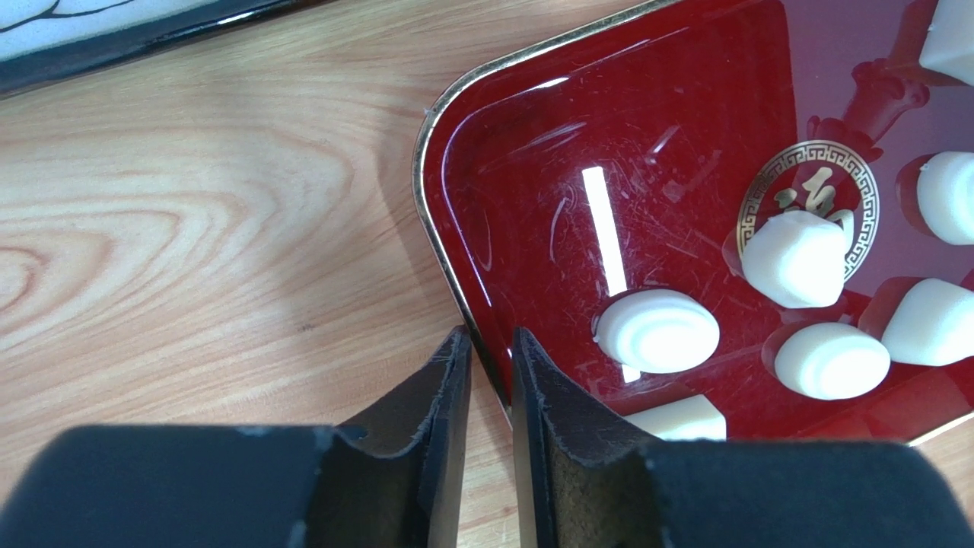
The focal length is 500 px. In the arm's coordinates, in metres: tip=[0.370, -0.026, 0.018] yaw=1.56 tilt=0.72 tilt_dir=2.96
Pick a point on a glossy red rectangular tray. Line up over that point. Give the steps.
Glossy red rectangular tray: pixel (711, 97)
Spot straight below the gripper: (491, 341)
Gap right in the image ≈ 0.068 m
Gap up in the image ≈ 0.074 m
Image right, in the arm's axes = (cos(yaw), sin(yaw)) = (cos(1.56), sin(1.56)) = (0.011, 1.000)
Image up, in the arm's axes = (-sin(yaw), cos(yaw)) = (-1.000, 0.011)
Move = gap right · image right + gap up · image up = 0.068 · (0.011, 1.000) + 0.074 · (-1.000, 0.011) = (-0.073, 0.069) m
Goal = tip + move = (0.370, -0.026) + (-0.073, 0.069) = (0.297, 0.043) m
Length of the move = √((-0.073)² + 0.069²) = 0.100 m
Lined up before moving (within 0.02 m)? 0.100 ≥ 0.02, so no
